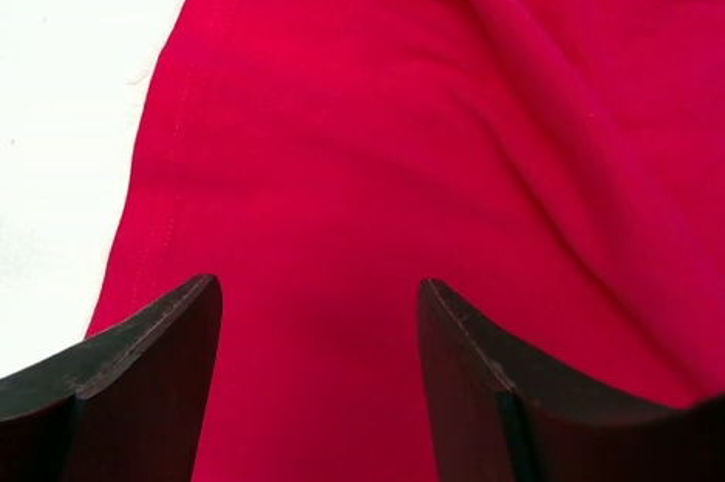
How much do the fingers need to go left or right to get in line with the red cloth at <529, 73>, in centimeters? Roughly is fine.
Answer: 7 centimeters to the right
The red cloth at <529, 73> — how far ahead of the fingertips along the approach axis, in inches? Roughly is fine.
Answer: around 4 inches
